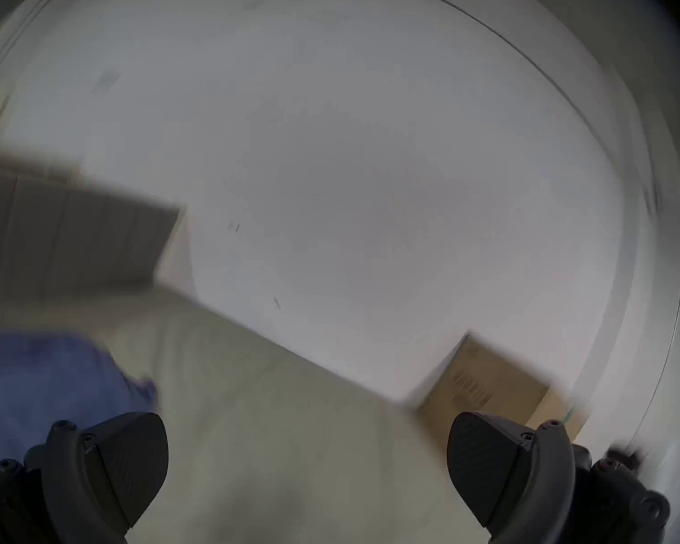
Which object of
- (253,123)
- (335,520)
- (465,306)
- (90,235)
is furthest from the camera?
(465,306)

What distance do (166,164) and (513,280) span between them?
1898 mm

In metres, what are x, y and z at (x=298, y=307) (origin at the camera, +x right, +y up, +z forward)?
(-0.183, -0.154, 1.106)

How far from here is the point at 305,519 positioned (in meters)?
0.314

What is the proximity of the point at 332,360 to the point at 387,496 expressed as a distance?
70.1 cm

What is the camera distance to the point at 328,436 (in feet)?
2.049

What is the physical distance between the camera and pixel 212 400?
0.511 metres

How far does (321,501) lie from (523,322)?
57.20 inches

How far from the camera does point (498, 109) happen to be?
1.184m

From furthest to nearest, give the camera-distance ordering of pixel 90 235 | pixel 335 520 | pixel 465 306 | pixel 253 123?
pixel 465 306 → pixel 253 123 → pixel 90 235 → pixel 335 520

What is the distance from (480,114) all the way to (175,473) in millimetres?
1872

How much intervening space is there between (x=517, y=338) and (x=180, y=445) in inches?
65.08

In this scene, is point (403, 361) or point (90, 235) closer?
point (90, 235)

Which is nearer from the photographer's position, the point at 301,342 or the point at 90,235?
the point at 90,235

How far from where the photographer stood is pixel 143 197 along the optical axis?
38.55 inches

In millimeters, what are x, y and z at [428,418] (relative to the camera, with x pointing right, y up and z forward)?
(463, -712, 1102)

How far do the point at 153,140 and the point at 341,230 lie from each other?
3.506 feet

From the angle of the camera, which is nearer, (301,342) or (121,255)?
(121,255)

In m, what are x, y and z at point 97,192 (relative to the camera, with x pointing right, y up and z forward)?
(-0.646, 0.241, 0.463)

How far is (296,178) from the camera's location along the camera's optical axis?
3.529 feet

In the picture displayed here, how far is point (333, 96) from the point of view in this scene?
1.075 m

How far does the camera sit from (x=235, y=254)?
1058mm

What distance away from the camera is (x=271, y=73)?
3.380ft
